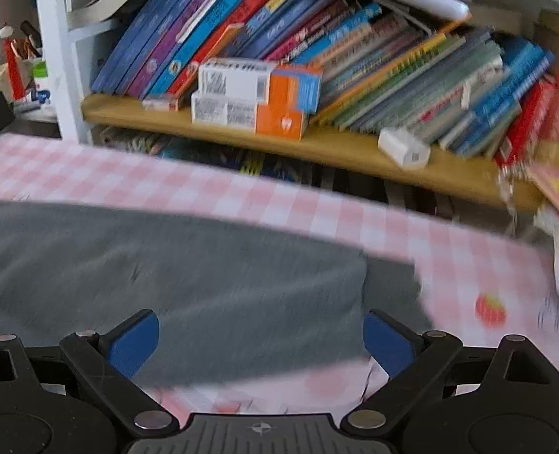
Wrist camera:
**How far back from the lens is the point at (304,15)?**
37.9 cm

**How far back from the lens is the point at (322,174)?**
55.4 cm

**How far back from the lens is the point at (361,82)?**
40.7 cm

